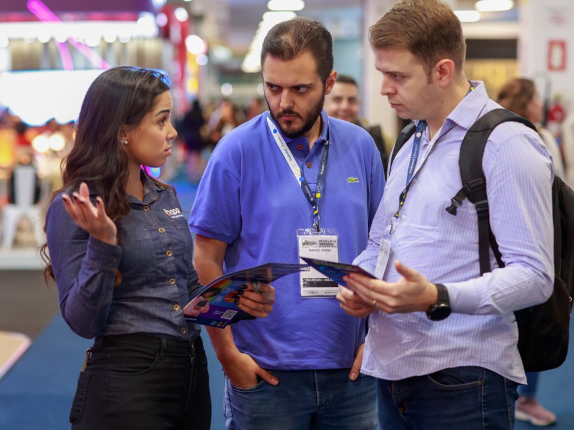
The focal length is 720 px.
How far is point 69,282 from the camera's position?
1.78 meters

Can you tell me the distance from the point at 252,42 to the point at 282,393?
99.9 feet

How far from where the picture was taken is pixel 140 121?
1.94 m

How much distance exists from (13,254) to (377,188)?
7669 mm

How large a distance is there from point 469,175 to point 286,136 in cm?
65

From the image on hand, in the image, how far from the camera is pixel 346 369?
2.02 m

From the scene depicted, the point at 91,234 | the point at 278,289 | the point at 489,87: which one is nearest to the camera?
the point at 91,234

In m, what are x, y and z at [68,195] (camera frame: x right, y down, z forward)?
(-0.53, -0.05, 1.75)

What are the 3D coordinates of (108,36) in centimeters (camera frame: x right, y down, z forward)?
(-327, -327, 1313)

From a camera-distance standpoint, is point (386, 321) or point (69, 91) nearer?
point (386, 321)

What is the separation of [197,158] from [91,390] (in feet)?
54.7

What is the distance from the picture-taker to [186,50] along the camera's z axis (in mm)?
22870

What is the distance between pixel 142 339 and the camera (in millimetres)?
1861

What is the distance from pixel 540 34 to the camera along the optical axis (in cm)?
1026

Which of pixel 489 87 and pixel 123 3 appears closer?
pixel 489 87

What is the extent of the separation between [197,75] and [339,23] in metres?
9.01

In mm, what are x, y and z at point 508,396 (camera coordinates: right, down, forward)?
(490, 402, 1599)

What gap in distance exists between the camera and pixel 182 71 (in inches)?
878

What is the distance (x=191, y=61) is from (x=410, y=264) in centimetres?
2501

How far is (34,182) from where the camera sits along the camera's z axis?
9.06 metres

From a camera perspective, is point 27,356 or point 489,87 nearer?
point 489,87

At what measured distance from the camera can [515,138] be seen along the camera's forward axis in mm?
1499

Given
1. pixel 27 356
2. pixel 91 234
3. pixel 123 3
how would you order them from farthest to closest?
1. pixel 123 3
2. pixel 27 356
3. pixel 91 234
